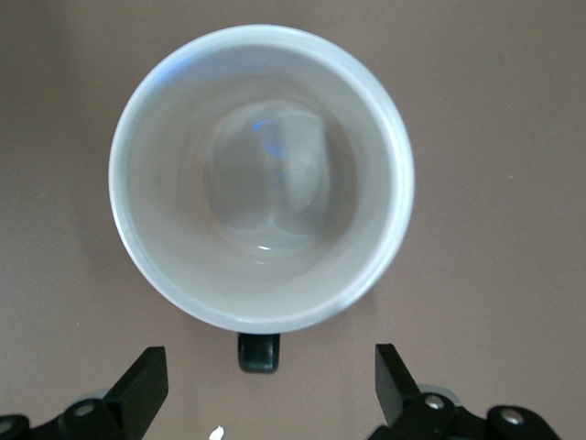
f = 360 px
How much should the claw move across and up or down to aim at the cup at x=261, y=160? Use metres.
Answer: Left: 0.007 meters and up: 0.089 meters
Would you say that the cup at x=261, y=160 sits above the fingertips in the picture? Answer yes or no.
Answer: Yes
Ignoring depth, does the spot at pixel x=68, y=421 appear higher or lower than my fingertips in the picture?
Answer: Lower
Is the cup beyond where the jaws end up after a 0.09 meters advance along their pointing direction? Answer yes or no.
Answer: No
